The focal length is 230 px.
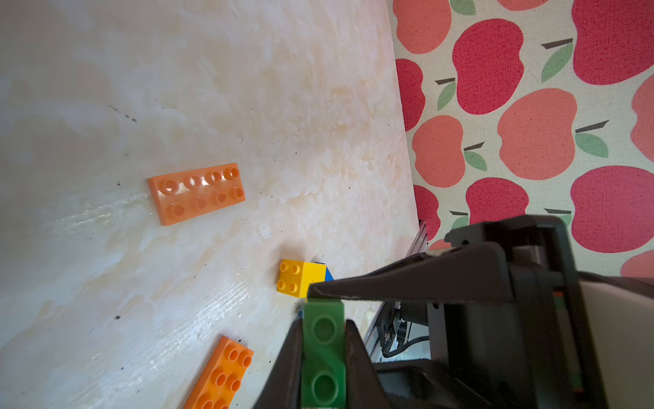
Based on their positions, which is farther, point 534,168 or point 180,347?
point 534,168

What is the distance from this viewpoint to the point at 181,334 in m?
0.165

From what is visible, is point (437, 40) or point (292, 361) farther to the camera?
point (437, 40)

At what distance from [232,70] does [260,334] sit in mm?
233

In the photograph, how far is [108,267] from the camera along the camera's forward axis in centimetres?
13.6

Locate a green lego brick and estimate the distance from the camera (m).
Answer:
[324, 353], 0.084 m

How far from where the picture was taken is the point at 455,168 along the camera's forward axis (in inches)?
24.97

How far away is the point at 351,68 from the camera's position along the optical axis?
39.0 centimetres

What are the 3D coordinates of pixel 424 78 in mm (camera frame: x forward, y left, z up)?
(611, -273, 304)

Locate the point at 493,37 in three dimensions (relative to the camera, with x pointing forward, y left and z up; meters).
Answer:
(0.512, -0.384, 0.342)

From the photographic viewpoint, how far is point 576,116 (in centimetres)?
47.7

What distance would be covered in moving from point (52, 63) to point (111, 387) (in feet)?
0.570

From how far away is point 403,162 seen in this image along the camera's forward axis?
58.1 centimetres

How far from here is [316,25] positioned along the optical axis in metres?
0.317

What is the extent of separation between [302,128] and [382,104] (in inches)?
11.16

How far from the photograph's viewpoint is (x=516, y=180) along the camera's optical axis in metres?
0.565

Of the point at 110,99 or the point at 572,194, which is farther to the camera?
the point at 572,194

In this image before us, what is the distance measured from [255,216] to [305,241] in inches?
3.02
